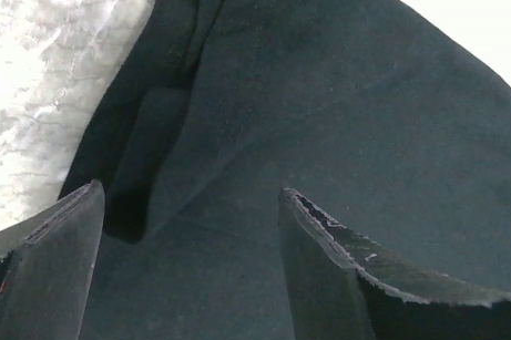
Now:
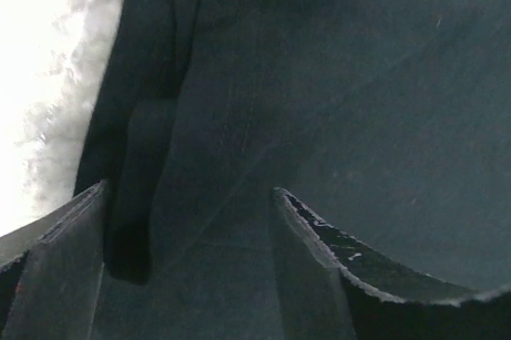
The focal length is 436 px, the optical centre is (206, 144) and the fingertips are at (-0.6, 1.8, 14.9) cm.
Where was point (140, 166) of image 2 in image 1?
[142, 143]
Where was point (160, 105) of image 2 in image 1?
[169, 93]
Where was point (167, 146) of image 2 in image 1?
[179, 129]
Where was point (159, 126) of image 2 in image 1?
[167, 111]
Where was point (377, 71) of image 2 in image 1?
[344, 95]
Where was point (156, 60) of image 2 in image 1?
[171, 54]
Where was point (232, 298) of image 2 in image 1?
[188, 271]
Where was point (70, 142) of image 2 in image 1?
[79, 112]
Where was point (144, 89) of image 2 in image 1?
[156, 76]
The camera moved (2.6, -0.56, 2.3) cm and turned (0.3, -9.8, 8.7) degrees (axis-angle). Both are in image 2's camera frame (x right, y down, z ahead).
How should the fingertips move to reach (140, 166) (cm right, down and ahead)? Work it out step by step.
In image 1: (142, 143)
Lens distortion: small
Without the rotation = (142, 143) rotated by (-0.3, 9.8, -8.7) degrees = (217, 149)
Parallax in x = 217 - 140 = 77 px
Pixels from centre = 217 - 206 = 11 px
Depth = (focal length * move right - pixels from centre * move ahead) / parallax = (436 * 2.6 - 11 * 2.3) / 77 = (1133.6 - 25.3) / 77 = 1108.3 / 77 = 14.4 cm
Right of the camera = (x - centre x) * depth / focal length = (140 - 206) * 14.4 / 436 = -2.2 cm
Down from the camera = (y - centre y) * depth / focal length = (166 - 144) * 14.4 / 436 = 0.7 cm
From the fingertips = (right, down, depth) - fingertips = (-2.2, 0.7, 14.4) - (-0.6, 1.8, 14.9) = (-1.6, -1.1, -0.5) cm
Between the fingers? maybe
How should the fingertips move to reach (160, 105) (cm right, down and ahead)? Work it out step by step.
In image 1: (169, 93)
Lens distortion: small
Without the rotation = (169, 93) rotated by (-0.3, 9.8, -8.7) degrees = (236, 96)
Parallax in x = 236 - 160 = 76 px
Pixels from centre = 236 - 206 = 30 px
Depth = (focal length * move right - pixels from centre * move ahead) / parallax = (436 * 2.6 - 30 * 2.3) / 76 = (1133.6 - 69) / 76 = 1064.6 / 76 = 14.0 cm
Right of the camera = (x - centre x) * depth / focal length = (160 - 206) * 14.0 / 436 = -1.5 cm
Down from the camera = (y - centre y) * depth / focal length = (105 - 144) * 14.0 / 436 = -1.3 cm
From the fingertips = (right, down, depth) - fingertips = (-1.5, -1.3, 14.0) - (-0.6, 1.8, 14.9) = (-0.9, -3.1, -0.9) cm
Between the fingers? no
